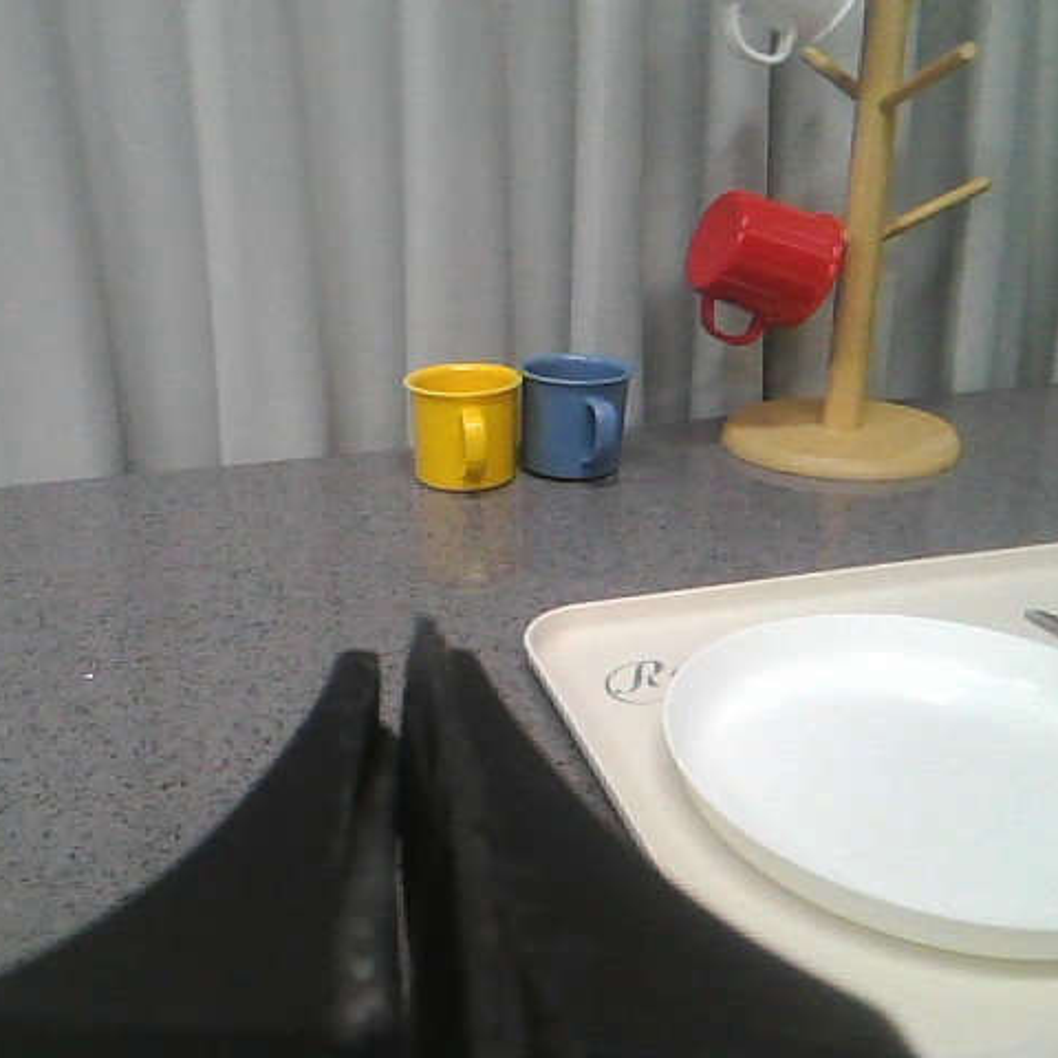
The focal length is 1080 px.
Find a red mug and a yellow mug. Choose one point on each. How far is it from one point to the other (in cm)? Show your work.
Red mug: at (765, 254), depth: about 65.9 cm
Yellow mug: at (461, 402), depth: about 66.5 cm
Offset across the image: about 20.4 cm
Depth offset = 66.5 - 65.9 = 0.6 cm
Straight-line distance = sqrt(offset across the image^2 + depth offset^2) = sqrt(20.4^2 + 0.6^2) = 20.4 cm
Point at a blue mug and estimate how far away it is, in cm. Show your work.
Position in the image: (574, 391)
Edges: (523, 416), (622, 416)
Span in the image = 622 - 523 = 99 px
Real span: about 6.6 cm
Distance from the camera = focal length * real span / span in the image = 1080 * 6.6 / 99 = 72.0 cm
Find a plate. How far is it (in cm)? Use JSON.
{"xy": [911, 770], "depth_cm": 39.3}
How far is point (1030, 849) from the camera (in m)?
0.351
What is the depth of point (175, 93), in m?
0.694
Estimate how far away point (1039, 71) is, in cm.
79.3
